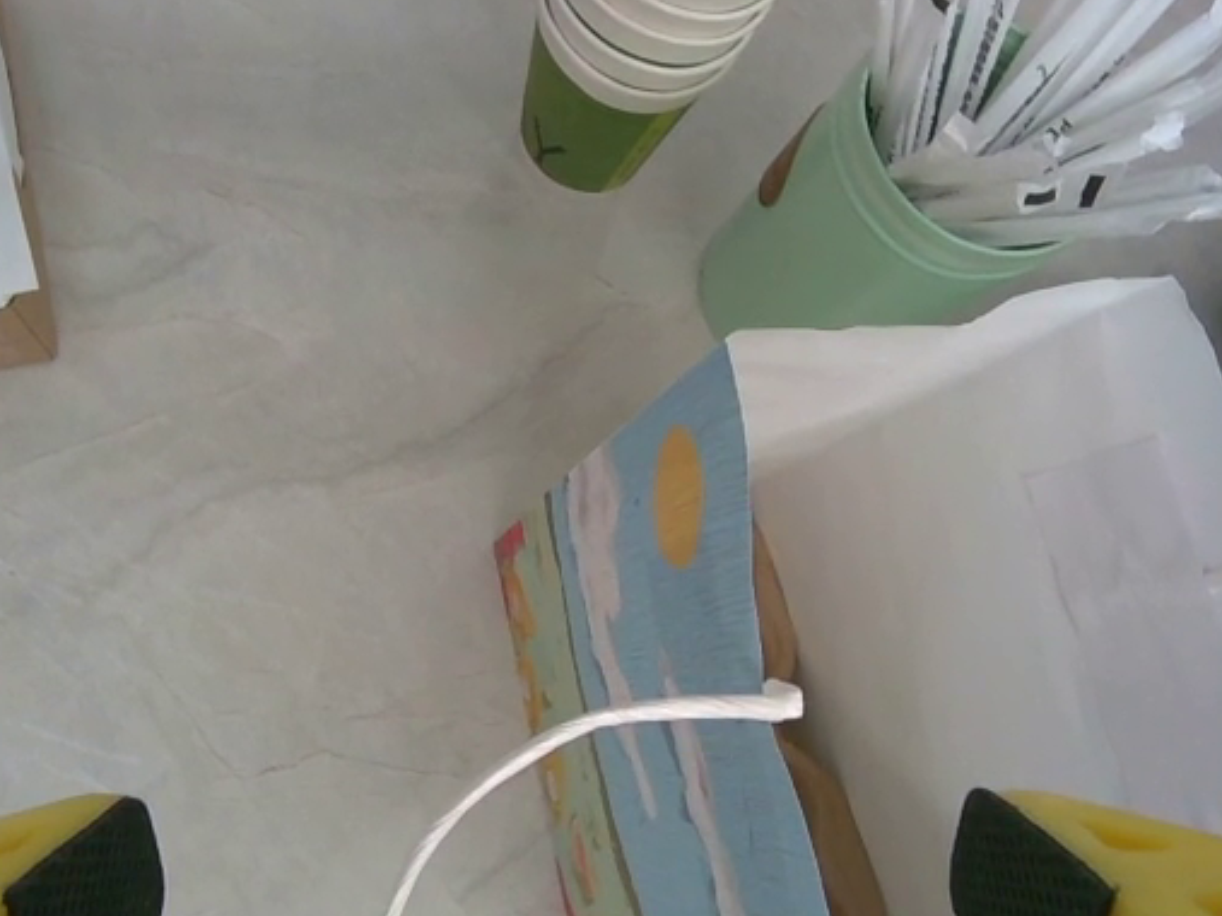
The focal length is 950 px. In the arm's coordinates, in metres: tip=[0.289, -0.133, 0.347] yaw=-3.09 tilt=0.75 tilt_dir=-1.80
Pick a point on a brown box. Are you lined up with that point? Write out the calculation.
Brown box: at (18, 336)
Where the gripper would land if it went straight down: (363, 765)
Gap right in the picture ~ -0.145 m
Gap up in the picture ~ 0.168 m
Picture right, in the arm's axes = (cos(yaw), sin(yaw)) = (cos(-3.09), sin(-3.09)) = (-0.999, -0.052)
Picture up, in the arm's axes = (-sin(yaw), cos(yaw)) = (0.052, -0.999)
Move = gap right * picture right + gap up * picture up = -0.145 * (-0.999, -0.052) + 0.168 * (0.052, -0.999) = (0.154, -0.160) m
Goal = tip + move = (0.289, -0.133) + (0.154, -0.160) = (0.443, -0.293) m
Length of the move = sqrt(0.154**2 + (-0.160)**2) = 0.222 m
Lined up (within 0.02 m)? 0.222 >= 0.02, so no
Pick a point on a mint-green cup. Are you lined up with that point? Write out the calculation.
Mint-green cup: at (827, 251)
Where the gripper would land if it went straight down: (363, 765)
Gap right in the picture ~ 0.169 m
Gap up in the picture ~ 0.199 m
Picture right, in the arm's axes = (cos(yaw), sin(yaw)) = (cos(-3.09), sin(-3.09)) = (-0.999, -0.052)
Picture up, in the arm's axes = (-sin(yaw), cos(yaw)) = (0.052, -0.999)
Move = gap right * picture right + gap up * picture up = 0.169 * (-0.999, -0.052) + 0.199 * (0.052, -0.999) = (-0.158, -0.208) m
Goal = tip + move = (0.289, -0.133) + (-0.158, -0.208) = (0.131, -0.341) m
Length of the move = sqrt((-0.158)**2 + (-0.208)**2) = 0.261 m
Lined up (within 0.02 m)? 0.261 >= 0.02, so no
